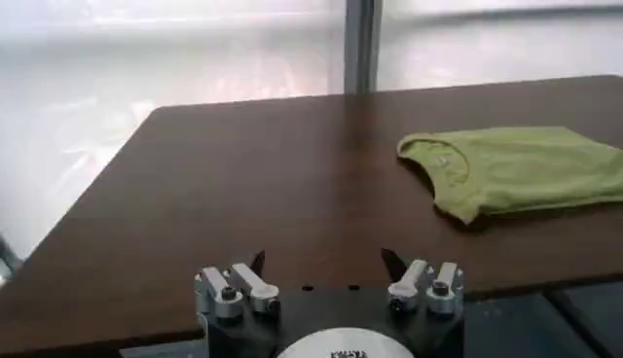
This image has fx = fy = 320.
is the camera less than 30 inches away from point (604, 255) Yes.
What's the z-distance of point (292, 223) from the camera (inches)? Number only. 15.1
Is point (82, 18) set back farther from the camera than point (22, 234)? No.
How much distance separates the camera from point (337, 176) (inches)? Number only. 18.3
How far away from the viewer does point (199, 34) sit (inches)? Number only. 32.7
How far is point (604, 255) away from point (22, 234) (inches)? Number only. 57.4
Give me the depth of point (308, 20). (in inches) Number only. 33.8
